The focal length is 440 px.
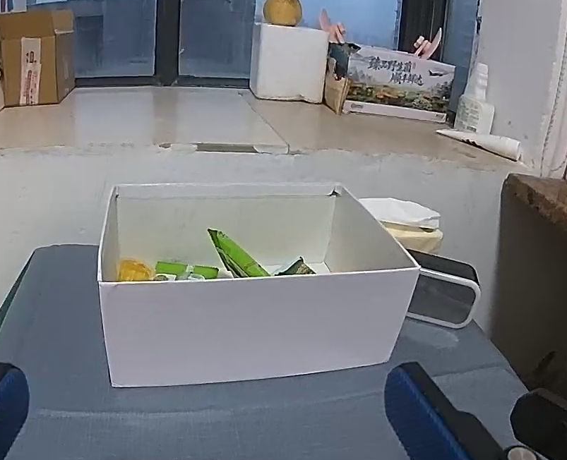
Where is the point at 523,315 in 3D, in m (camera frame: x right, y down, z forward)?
(0.652, 0.219, 1.021)

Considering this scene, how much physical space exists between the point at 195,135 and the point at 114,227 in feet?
0.841

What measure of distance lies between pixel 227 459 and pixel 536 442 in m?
0.265

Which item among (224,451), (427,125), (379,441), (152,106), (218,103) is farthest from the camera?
(427,125)

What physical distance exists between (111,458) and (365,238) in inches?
13.65

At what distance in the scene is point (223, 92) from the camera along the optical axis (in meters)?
1.034

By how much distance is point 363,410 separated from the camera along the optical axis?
0.379 m

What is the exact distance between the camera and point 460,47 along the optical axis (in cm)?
106.8

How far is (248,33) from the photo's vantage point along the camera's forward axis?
1102 mm

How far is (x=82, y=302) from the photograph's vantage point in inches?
18.02

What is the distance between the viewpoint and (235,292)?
1.109ft

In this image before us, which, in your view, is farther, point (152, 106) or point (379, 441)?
point (152, 106)

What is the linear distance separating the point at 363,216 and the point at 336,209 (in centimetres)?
7.4

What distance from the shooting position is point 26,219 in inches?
23.10

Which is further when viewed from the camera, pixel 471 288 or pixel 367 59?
pixel 367 59

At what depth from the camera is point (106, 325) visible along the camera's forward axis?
32.1 cm

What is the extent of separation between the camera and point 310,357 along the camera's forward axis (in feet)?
1.314

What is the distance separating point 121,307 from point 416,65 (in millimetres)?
904

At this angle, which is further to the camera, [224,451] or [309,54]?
[309,54]

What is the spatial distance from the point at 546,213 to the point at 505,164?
159 millimetres

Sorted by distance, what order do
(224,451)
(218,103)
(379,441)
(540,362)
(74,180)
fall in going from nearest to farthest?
(224,451)
(379,441)
(74,180)
(218,103)
(540,362)

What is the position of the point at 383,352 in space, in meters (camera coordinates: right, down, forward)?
(0.106, 0.125, 0.430)

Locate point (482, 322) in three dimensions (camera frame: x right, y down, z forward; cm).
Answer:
(49.8, 21.9, 97.6)
